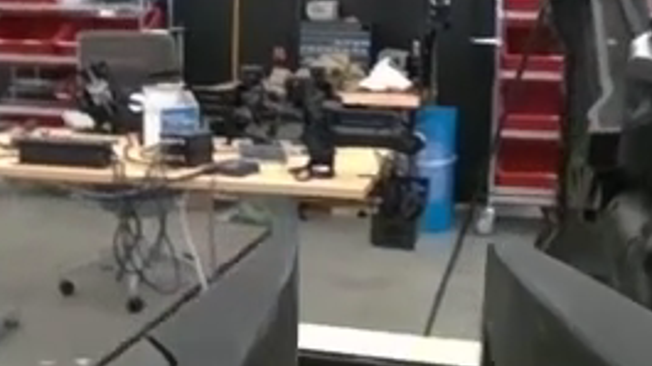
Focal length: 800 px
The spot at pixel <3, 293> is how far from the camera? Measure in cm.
around 346.7 centimeters
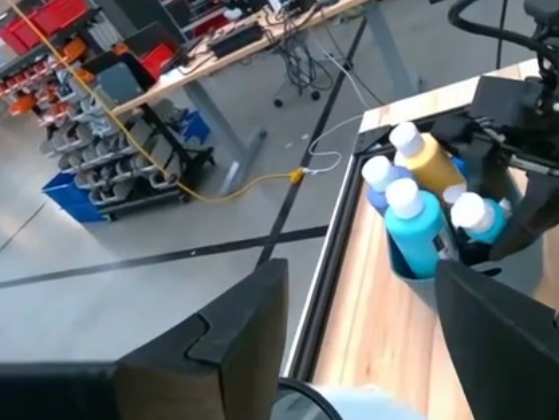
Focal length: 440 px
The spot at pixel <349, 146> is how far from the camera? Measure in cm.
around 252.5 centimeters
